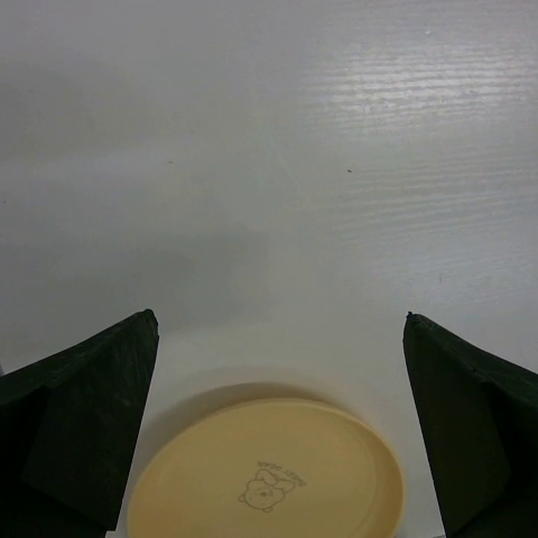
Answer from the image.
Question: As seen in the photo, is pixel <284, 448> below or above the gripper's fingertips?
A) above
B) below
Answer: B) below

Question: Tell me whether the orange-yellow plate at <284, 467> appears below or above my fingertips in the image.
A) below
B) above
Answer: A) below

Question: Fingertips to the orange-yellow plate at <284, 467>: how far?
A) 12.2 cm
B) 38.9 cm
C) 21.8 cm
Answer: C) 21.8 cm

